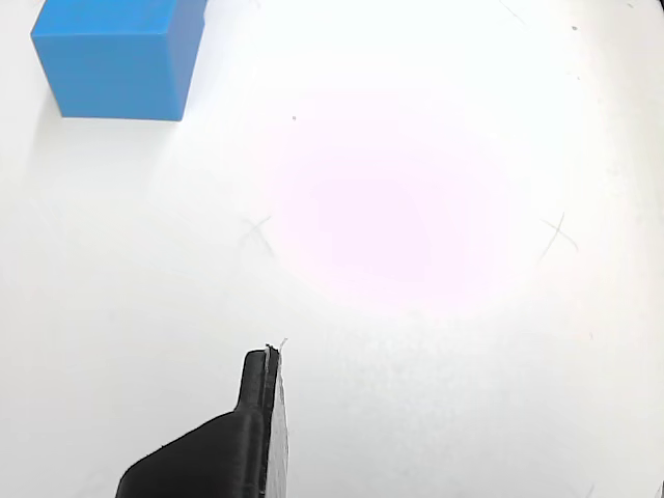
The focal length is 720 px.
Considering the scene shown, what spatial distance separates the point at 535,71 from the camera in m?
0.299

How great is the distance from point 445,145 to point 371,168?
3.2 centimetres

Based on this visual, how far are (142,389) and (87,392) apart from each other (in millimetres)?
20

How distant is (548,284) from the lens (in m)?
0.258

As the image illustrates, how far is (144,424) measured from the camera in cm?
22.1

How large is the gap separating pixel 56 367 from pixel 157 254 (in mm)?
55

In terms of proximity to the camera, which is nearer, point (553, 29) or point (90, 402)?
point (90, 402)

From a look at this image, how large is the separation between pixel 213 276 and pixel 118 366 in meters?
0.046

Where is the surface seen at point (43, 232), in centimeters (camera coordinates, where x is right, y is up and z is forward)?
(-11.4, 0.7, 24.3)

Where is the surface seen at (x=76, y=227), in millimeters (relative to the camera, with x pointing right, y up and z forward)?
(-101, 9, 245)

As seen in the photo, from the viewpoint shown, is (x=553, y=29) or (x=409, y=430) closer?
(x=409, y=430)

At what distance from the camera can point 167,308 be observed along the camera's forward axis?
238 millimetres

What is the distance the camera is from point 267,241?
9.92 inches

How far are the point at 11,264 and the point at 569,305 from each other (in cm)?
20.8

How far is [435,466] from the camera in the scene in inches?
8.93

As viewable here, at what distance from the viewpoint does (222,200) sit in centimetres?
25.6

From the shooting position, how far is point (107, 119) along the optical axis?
0.866 feet

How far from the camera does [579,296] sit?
0.846 ft

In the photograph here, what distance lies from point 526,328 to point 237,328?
0.102 meters

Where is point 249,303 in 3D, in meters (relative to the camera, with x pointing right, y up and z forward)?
(-0.035, -0.018, 0.242)
